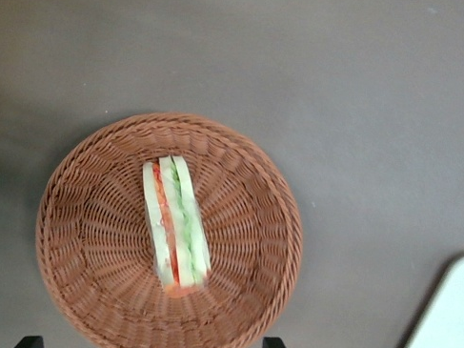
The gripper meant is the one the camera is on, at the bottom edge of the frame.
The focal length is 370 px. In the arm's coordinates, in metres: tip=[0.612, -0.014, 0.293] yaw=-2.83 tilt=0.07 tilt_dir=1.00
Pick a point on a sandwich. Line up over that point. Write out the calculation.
Sandwich: pixel (176, 226)
Going straight down, the gripper lands at: (181, 232)
Error right in the picture ≈ -0.006 m
Error up in the picture ≈ 0.005 m
Picture right, in the arm's axes = (cos(yaw), sin(yaw)) = (cos(-2.83), sin(-2.83)) = (-0.952, -0.307)
Picture up, in the arm's axes = (-sin(yaw), cos(yaw)) = (0.307, -0.952)
Move = error right * picture right + error up * picture up = -0.006 * (-0.952, -0.307) + 0.005 * (0.307, -0.952) = (0.007, -0.003) m
New position = tip + move = (0.612, -0.014) + (0.007, -0.003) = (0.619, -0.017) m
Distance to move = sqrt(0.007^2 + (-0.003)^2) = 0.008 m
Already lined up (within 0.02 m)? 0.008 < 0.02, so yes
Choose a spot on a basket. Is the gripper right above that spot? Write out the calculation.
Basket: pixel (67, 275)
Going straight down, the gripper lands at: (181, 232)
Error right in the picture ≈ -0.141 m
Error up in the picture ≈ -0.065 m
Picture right, in the arm's axes = (cos(yaw), sin(yaw)) = (cos(-2.83), sin(-2.83)) = (-0.952, -0.307)
Picture up, in the arm's axes = (-sin(yaw), cos(yaw)) = (0.307, -0.952)
Move = error right * picture right + error up * picture up = -0.141 * (-0.952, -0.307) + (-0.065) * (0.307, -0.952) = (0.114, 0.105) m
New position = tip + move = (0.612, -0.014) + (0.114, 0.105) = (0.726, 0.091) m
Distance to move = sqrt(0.114^2 + 0.105^2) = 0.155 m
Lined up (within 0.02 m)? 0.155 >= 0.02, so no
